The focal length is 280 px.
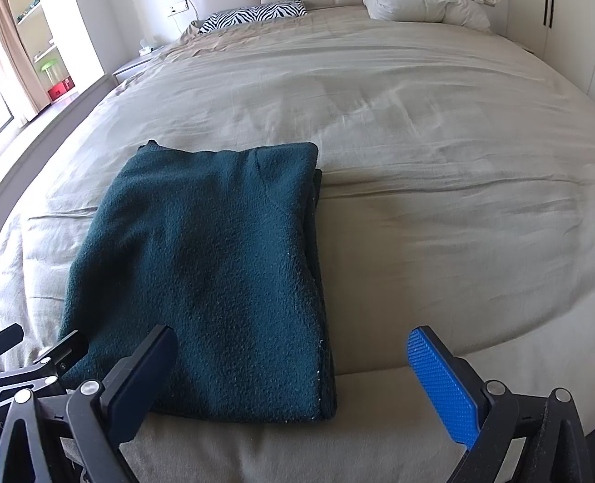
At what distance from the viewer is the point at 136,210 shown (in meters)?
0.213

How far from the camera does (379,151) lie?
28.2 centimetres

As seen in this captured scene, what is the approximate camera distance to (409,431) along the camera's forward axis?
0.127m

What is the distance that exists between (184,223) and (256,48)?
69.0 cm

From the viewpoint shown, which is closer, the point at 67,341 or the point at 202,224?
the point at 67,341

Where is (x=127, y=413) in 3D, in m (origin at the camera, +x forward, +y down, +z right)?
(0.058, 0.050, -0.049)

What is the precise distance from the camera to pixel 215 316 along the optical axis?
163 mm

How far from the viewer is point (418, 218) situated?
0.222m

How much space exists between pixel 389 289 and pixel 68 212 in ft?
1.309

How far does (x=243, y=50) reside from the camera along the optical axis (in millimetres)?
660

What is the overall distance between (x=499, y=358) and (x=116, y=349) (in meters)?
0.271

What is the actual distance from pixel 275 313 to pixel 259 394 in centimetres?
4.6

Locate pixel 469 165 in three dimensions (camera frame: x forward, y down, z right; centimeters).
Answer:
(26.0, -8.6, 19.2)

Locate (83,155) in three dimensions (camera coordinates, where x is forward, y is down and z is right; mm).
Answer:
(383, -161, -391)

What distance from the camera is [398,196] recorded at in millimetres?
239

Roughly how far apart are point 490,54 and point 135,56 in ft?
7.382

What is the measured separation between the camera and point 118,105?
1.724 ft

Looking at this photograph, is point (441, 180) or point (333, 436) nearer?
point (333, 436)

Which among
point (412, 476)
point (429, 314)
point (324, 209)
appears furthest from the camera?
point (324, 209)

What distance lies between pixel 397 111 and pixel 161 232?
32.8cm

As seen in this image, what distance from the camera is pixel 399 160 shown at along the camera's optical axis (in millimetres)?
269

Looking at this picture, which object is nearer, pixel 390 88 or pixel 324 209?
pixel 324 209

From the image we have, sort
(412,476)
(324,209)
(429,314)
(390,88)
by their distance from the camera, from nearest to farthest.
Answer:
(412,476) → (429,314) → (324,209) → (390,88)
